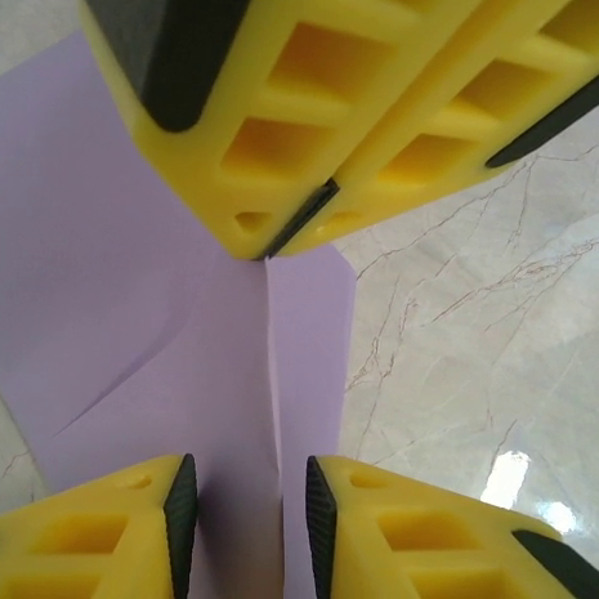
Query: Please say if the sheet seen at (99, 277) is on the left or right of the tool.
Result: left
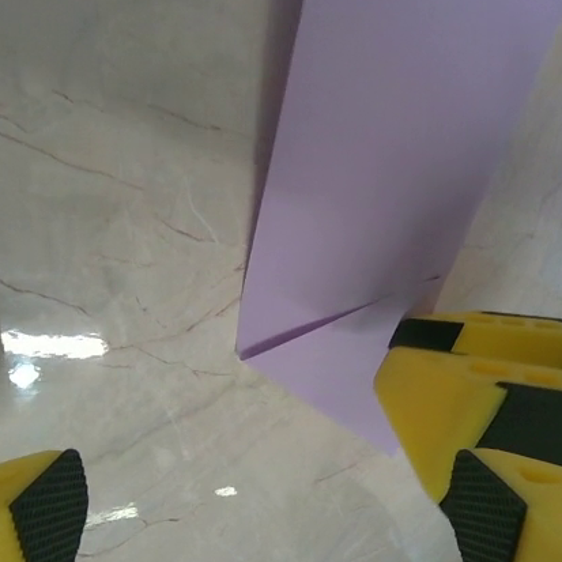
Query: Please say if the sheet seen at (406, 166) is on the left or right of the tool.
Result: right
